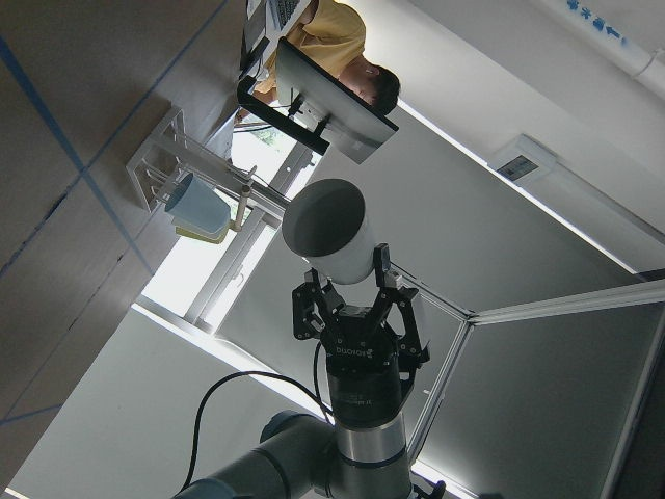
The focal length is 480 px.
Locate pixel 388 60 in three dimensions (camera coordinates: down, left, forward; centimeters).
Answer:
(-103.7, -29.8, 261.6)

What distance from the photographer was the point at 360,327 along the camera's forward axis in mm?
530

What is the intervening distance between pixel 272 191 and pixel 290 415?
0.932 metres

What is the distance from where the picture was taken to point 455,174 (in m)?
3.007

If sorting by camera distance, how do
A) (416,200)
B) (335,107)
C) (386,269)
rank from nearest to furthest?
1. (386,269)
2. (335,107)
3. (416,200)

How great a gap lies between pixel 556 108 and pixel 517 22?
0.445 metres

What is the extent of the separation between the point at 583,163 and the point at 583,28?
656 millimetres

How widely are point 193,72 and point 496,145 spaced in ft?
7.609

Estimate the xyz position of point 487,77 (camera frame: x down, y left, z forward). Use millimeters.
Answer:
(-848, -751, 2344)

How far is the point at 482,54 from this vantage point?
2.229 meters

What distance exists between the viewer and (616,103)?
7.585ft

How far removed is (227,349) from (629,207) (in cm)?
229.1

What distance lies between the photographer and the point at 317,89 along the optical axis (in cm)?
111.3

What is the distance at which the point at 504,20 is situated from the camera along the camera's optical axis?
2.263m

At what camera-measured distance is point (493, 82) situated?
7.710ft

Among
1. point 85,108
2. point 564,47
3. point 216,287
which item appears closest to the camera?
point 85,108

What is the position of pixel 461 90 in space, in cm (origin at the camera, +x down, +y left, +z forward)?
(-84.0, -67.0, 251.5)

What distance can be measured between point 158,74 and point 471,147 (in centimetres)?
252.0

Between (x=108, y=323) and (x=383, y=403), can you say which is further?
(x=108, y=323)

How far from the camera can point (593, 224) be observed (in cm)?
287.2

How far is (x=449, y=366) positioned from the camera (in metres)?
1.504

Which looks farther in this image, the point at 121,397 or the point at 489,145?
the point at 489,145
